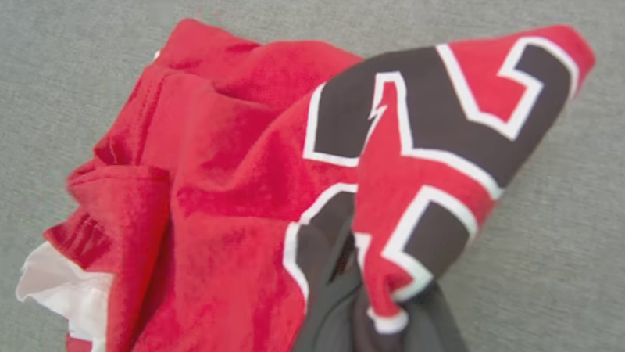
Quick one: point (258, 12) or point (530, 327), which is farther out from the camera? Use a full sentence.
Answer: Of the two, point (530, 327) and point (258, 12), the farther is point (258, 12).
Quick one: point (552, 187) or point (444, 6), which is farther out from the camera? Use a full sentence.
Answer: Of the two, point (444, 6) and point (552, 187), the farther is point (444, 6).
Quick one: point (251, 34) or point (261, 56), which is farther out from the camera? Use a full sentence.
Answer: Of the two, point (261, 56) and point (251, 34), the farther is point (251, 34).
